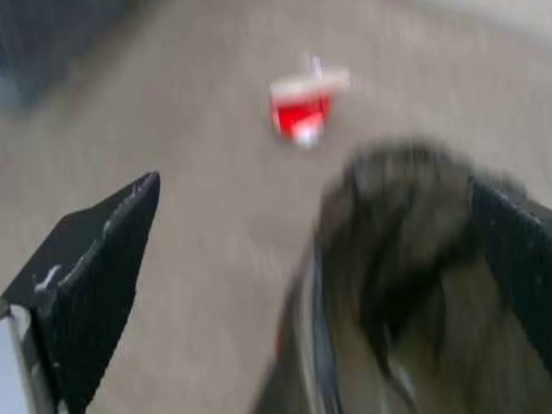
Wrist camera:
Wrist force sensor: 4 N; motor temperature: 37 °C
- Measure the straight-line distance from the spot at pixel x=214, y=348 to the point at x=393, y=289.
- Approx. 22.9 centimeters
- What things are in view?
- Dark gripper jaws, a small red and white object, a dark brownish bag-like item and a dark shape in the top left corner, on a greyish-beige surface.
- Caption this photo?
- A blurry view past a gripper's dark jaws toward a small object on a plain floor-like surface and a brownish open bag-like item.
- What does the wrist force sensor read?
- The wrist force sensor reads 4 N.
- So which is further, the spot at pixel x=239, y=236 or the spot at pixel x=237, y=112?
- The spot at pixel x=237, y=112
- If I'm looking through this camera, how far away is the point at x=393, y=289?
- Approx. 40.8 centimeters
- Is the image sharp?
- No, it's quite blurry.
